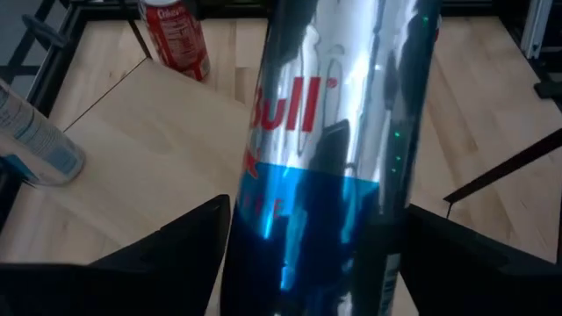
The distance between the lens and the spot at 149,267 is 6 cm.
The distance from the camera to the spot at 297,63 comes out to 8 cm.
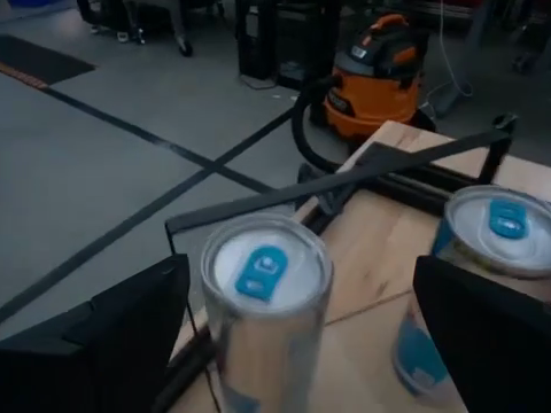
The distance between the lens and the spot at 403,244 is 40 cm.
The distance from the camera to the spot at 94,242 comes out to 154 cm.
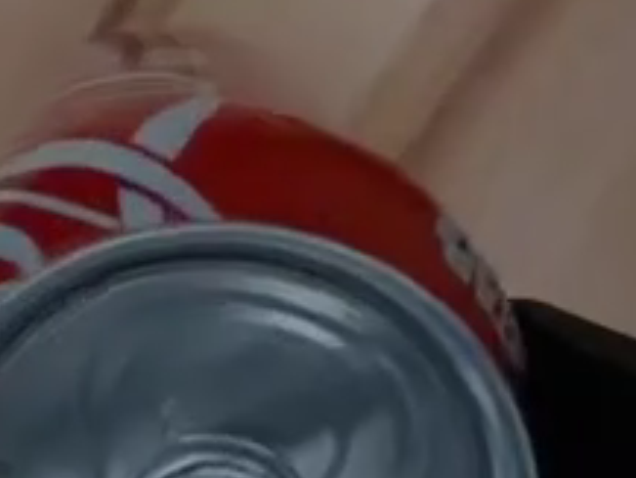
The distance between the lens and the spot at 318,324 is 8 cm.
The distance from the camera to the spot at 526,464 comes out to 9 cm.
